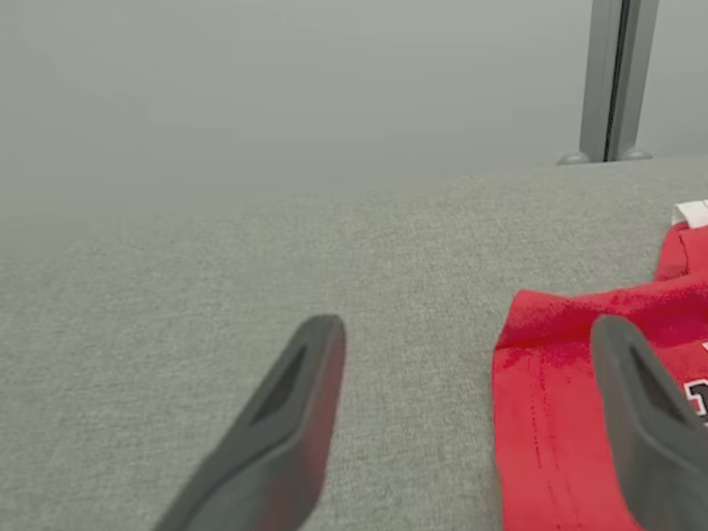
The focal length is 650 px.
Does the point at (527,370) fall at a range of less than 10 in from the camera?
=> Yep.
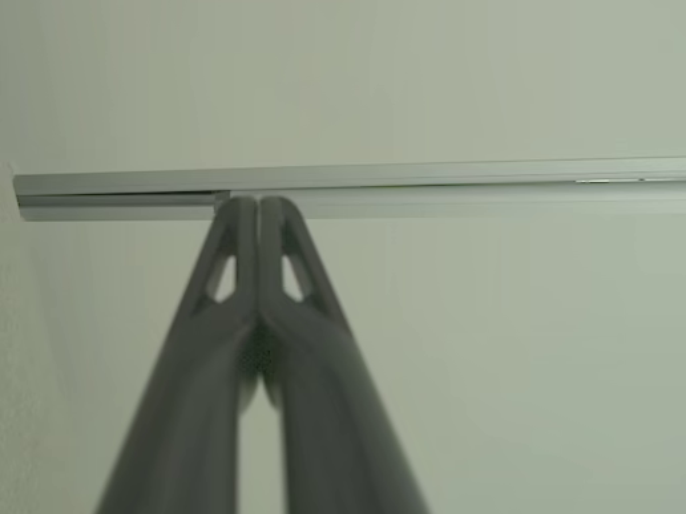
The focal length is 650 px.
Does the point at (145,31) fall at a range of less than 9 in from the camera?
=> Nope.
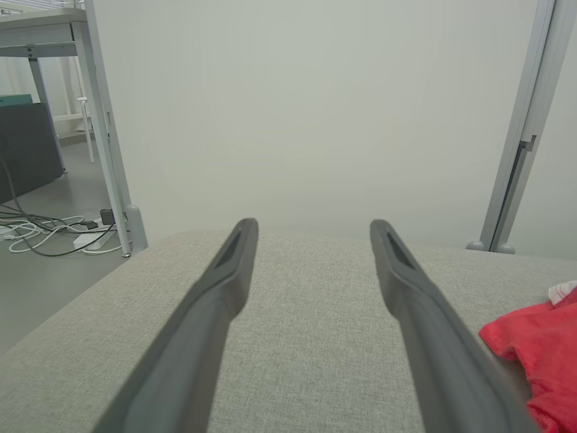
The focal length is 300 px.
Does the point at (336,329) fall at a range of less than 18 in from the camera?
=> Yep.
